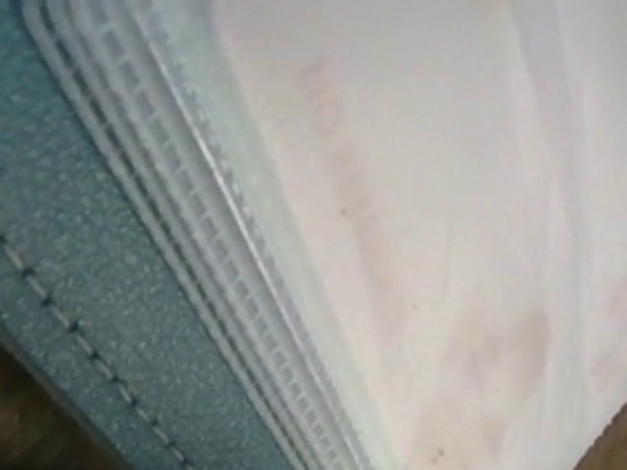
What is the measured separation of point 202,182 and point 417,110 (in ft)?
0.07

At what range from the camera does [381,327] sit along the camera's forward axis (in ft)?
0.25

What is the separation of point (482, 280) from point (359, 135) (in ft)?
0.08

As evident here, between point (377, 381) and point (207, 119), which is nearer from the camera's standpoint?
point (207, 119)

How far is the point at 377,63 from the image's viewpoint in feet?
0.21

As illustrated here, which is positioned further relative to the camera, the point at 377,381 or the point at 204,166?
the point at 377,381

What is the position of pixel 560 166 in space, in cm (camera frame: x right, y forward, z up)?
(2.4, 8.8, 0.7)

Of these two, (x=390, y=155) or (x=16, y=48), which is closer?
(x=16, y=48)

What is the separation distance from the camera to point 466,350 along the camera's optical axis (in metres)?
0.09

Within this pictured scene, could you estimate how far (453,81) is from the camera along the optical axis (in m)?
0.07

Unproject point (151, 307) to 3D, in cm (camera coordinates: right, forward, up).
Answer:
(-1.1, 6.0, -0.5)

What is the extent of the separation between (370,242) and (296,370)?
0.039ft

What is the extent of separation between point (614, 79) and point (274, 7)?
4.7cm

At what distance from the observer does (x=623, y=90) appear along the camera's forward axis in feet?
0.30

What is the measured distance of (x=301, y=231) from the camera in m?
0.07

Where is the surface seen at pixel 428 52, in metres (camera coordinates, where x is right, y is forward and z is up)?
(0.009, 0.069, 0.014)

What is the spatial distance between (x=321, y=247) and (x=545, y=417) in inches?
1.92

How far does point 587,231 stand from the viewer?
96mm

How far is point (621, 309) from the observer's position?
4.24 inches

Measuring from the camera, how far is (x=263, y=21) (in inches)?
2.24
